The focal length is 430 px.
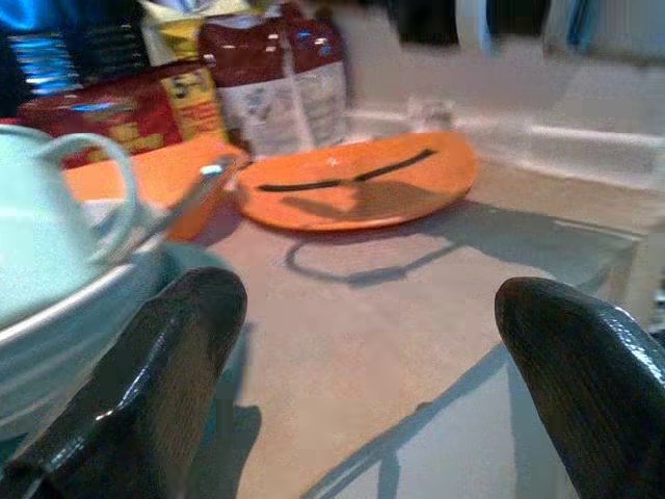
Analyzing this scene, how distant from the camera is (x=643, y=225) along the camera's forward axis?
27.9cm

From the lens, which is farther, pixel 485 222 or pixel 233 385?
pixel 485 222

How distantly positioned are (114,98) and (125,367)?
1.464ft

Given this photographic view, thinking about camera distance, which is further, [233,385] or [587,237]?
[587,237]

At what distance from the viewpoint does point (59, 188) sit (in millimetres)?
184

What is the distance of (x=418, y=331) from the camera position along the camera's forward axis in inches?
8.46

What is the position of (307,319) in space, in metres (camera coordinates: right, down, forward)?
(-0.017, 0.039, 0.235)

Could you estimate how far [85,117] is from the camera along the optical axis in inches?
16.30

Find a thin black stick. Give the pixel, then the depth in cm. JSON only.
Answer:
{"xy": [344, 179], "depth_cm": 42.5}

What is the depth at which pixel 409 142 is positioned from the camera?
0.472 m

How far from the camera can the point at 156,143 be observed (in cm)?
45.3

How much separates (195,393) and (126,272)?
3.91 inches

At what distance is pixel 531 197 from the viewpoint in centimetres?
33.3

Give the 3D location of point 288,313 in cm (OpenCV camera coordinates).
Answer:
(-2.8, 3.7, 24.2)

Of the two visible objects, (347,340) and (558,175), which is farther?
(558,175)

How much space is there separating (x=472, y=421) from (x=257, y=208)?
257mm

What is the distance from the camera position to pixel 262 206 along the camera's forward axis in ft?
1.233

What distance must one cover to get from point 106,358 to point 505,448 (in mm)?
157
